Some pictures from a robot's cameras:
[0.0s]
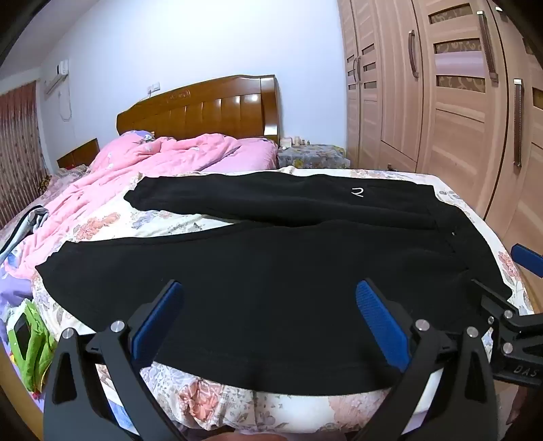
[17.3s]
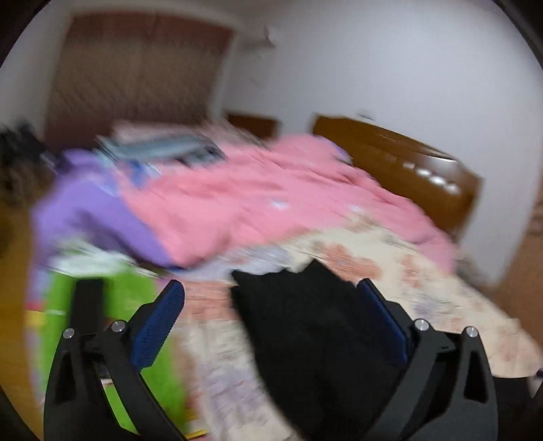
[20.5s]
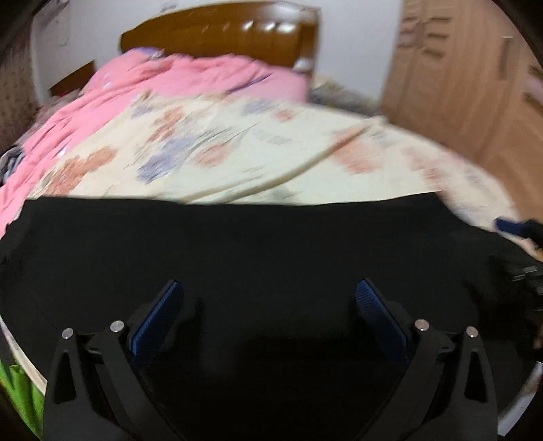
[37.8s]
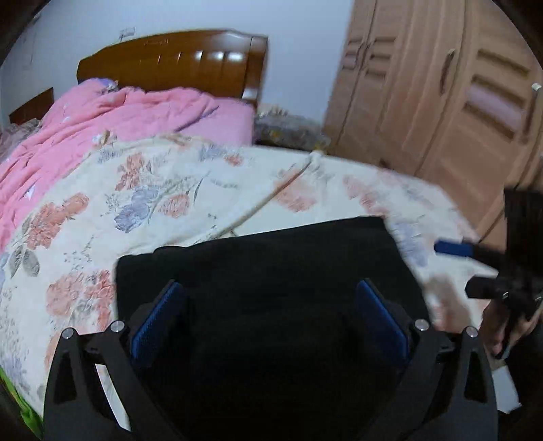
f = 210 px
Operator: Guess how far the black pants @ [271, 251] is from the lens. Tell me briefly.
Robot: About 181 mm from the camera.
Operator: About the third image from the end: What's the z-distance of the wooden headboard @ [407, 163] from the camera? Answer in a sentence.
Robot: Its depth is about 1385 mm.
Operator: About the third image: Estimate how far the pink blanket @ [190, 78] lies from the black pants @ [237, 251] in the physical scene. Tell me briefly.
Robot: roughly 917 mm
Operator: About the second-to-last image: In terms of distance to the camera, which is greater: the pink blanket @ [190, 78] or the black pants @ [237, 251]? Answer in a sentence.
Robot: I think the pink blanket.
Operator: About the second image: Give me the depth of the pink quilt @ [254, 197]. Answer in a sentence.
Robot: The depth is 621 mm.
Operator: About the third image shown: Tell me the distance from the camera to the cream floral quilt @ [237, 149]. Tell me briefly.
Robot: Roughly 268 mm.
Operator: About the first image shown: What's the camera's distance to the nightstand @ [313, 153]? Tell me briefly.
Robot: Around 1499 mm.
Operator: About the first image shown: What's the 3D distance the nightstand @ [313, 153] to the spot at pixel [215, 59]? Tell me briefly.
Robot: Roughly 1255 mm in a straight line.
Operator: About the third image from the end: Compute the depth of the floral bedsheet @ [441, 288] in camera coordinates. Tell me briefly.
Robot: About 335 mm from the camera.
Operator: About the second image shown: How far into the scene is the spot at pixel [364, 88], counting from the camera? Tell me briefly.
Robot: Estimated at 1627 mm.
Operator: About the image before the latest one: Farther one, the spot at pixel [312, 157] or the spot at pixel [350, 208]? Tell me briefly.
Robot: Probably the spot at pixel [312, 157].
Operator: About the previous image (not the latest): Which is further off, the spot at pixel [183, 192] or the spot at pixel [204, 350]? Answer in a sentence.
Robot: My answer is the spot at pixel [183, 192].
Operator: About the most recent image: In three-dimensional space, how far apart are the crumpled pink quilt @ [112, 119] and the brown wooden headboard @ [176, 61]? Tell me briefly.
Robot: Straight line: 846 mm.
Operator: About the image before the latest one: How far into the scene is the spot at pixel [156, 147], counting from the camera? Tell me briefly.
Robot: Roughly 285 mm from the viewpoint.
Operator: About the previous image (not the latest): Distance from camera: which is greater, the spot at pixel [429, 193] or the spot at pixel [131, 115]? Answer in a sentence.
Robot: That's the spot at pixel [131, 115].
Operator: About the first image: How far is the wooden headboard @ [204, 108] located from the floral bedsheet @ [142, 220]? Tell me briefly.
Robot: 1504 mm
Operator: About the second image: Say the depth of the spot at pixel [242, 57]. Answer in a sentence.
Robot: Its depth is about 2865 mm.
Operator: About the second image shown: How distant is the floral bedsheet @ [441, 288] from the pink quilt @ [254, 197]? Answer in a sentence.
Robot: I get 560 mm.
